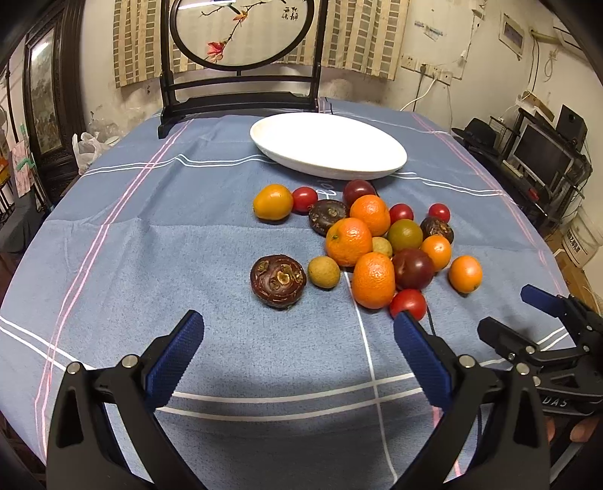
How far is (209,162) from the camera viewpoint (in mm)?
315

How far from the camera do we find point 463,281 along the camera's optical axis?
0.18 m

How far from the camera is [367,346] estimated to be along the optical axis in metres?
0.16

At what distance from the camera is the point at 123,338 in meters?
0.14

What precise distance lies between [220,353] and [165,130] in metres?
0.47

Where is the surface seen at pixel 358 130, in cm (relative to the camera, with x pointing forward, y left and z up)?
(40.9, -12.0, 23.4)

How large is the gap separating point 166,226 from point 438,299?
0.29 m

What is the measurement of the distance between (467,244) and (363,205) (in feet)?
0.54

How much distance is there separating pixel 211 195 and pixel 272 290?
0.522 feet

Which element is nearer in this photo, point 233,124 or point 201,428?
point 201,428

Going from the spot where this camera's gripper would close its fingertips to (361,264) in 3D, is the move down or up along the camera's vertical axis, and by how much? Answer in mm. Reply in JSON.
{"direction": "up", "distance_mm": 22}

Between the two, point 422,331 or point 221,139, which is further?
point 221,139

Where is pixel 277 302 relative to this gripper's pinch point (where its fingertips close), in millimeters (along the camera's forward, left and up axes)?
(36, 15, -5)

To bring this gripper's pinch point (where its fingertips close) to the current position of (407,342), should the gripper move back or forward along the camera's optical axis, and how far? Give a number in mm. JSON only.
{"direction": "back", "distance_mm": 39}

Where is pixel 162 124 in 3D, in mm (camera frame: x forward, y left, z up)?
(392, 299, 272)

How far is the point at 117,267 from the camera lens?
178 millimetres

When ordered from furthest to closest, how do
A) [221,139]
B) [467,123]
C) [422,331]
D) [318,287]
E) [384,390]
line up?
1. [467,123]
2. [221,139]
3. [318,287]
4. [384,390]
5. [422,331]

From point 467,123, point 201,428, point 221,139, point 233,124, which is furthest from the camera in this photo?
point 467,123

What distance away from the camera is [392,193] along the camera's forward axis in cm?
29.9

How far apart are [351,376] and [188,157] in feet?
1.19

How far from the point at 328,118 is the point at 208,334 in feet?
1.46

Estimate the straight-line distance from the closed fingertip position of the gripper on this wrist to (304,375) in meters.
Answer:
0.05

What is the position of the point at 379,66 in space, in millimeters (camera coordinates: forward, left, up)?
(779, -376, 840)

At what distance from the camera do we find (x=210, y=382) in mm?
131

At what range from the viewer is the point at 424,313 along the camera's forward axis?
0.16 m

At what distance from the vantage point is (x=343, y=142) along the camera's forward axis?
1.274 feet

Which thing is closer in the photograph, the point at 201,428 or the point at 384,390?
the point at 201,428
